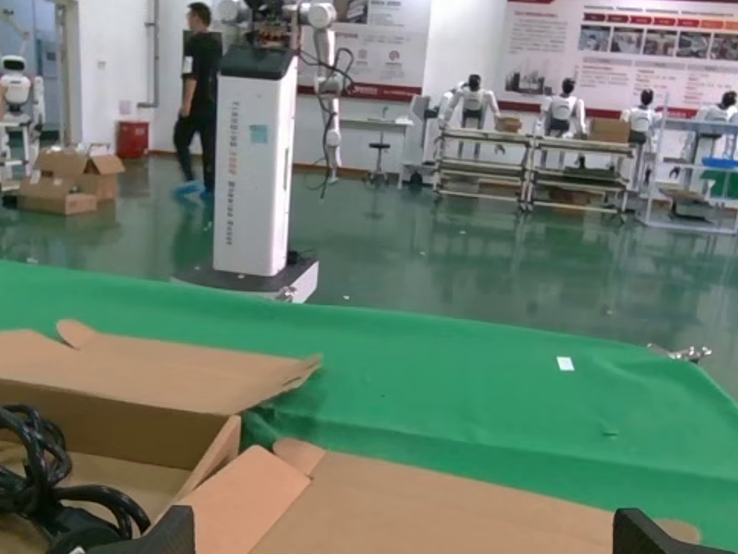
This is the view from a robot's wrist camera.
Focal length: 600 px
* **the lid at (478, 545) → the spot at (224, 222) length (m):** 2.33
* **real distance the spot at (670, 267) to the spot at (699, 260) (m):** 0.45
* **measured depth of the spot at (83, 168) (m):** 4.82
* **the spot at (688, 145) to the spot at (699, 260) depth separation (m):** 1.40
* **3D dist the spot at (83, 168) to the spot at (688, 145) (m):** 5.78
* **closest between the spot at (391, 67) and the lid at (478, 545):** lid at (478, 545)
